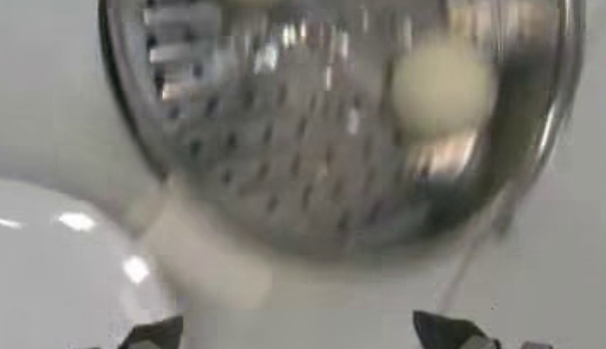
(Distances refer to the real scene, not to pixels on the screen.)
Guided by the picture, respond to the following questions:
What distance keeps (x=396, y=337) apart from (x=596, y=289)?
0.261 m

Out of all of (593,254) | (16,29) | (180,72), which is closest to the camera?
(180,72)

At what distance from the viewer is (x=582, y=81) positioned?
0.645 m

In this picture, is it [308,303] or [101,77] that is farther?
[308,303]

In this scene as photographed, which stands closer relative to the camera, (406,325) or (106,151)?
(106,151)

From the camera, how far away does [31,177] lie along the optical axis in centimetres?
45.2

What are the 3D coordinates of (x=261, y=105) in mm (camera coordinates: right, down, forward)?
(-28, -45, 371)

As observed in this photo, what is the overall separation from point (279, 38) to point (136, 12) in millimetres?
92

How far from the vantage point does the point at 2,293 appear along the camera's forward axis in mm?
441

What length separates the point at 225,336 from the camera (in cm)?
51.3

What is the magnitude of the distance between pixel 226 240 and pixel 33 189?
215 mm

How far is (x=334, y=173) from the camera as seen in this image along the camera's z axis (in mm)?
392

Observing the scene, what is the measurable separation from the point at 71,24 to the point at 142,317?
9.93 inches

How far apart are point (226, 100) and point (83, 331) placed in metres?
0.247

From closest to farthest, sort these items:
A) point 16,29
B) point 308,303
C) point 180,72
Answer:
point 180,72 → point 16,29 → point 308,303

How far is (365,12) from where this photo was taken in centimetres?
39.0

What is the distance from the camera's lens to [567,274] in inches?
25.43

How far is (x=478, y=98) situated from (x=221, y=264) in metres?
0.195

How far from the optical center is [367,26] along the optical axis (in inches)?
15.38

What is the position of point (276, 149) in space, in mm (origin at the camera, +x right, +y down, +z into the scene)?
(-18, -16, 377)

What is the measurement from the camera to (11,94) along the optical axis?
44.6 centimetres

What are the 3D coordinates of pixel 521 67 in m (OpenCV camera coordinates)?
(0.147, -0.072, 0.391)

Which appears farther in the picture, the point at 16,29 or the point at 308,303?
the point at 308,303
